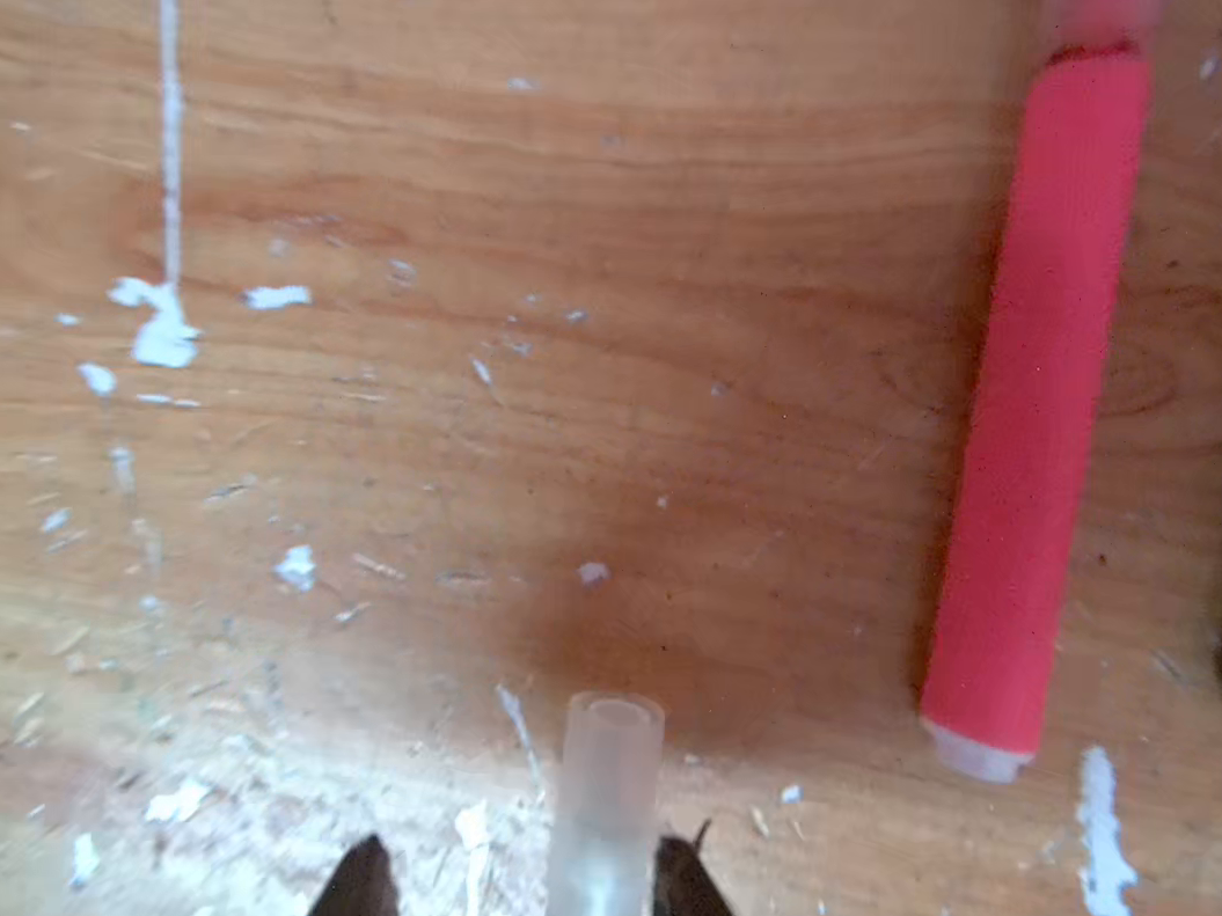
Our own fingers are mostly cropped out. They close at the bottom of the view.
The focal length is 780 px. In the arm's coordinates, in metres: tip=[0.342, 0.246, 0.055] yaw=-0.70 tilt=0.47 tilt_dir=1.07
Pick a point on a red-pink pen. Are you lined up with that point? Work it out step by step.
Red-pink pen: pixel (1043, 366)
Spot straight below the gripper: (532, 754)
Offset right in the image ≈ 0.075 m
Offset up in the image ≈ 0.060 m
Image right, in the arm's axes = (cos(yaw), sin(yaw)) = (cos(-0.70), sin(-0.70)) = (0.765, -0.644)
Image up, in the arm's axes = (-sin(yaw), cos(yaw)) = (0.644, 0.765)
Move = offset right × image right + offset up × image up = 0.075 × (0.765, -0.644) + 0.060 × (0.644, 0.765) = (0.096, -0.002) m
New position = tip + move = (0.342, 0.246) + (0.096, -0.002) = (0.438, 0.244) m
Distance to move = √(0.096² + (-0.002)²) = 0.096 m
Lined up (within 0.02 m)? 0.096 ≥ 0.02, so no
